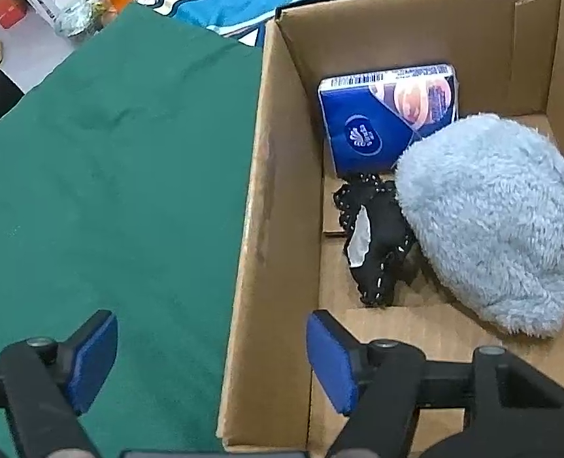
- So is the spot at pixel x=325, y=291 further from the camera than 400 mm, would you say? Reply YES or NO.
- NO
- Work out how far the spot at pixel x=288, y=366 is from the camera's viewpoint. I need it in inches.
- 7.5 in
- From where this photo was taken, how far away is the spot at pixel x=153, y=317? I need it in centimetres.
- 29.4 cm
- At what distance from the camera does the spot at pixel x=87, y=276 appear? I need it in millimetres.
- 327 mm
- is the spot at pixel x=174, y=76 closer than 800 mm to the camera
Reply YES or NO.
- YES
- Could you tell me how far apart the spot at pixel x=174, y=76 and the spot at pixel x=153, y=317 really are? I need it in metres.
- 0.215 m
